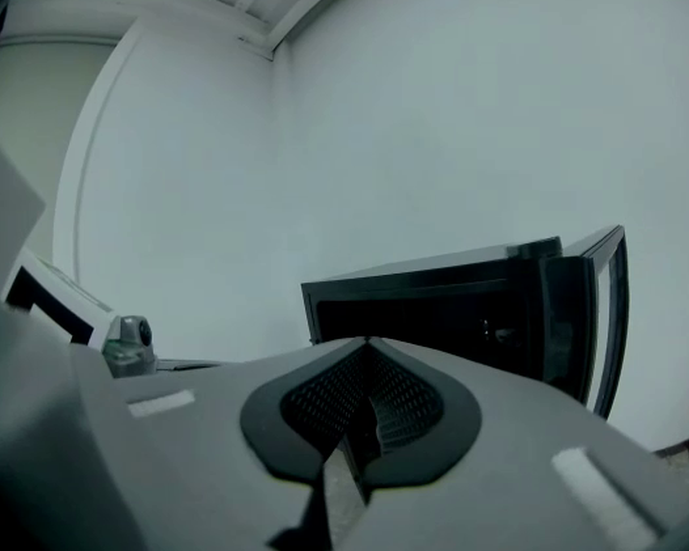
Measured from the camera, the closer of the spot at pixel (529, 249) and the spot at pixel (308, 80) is the spot at pixel (529, 249).
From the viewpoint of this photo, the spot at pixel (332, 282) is three hundred thirty-three millimetres away.
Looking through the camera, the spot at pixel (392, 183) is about six hundred twenty-eight millimetres away.
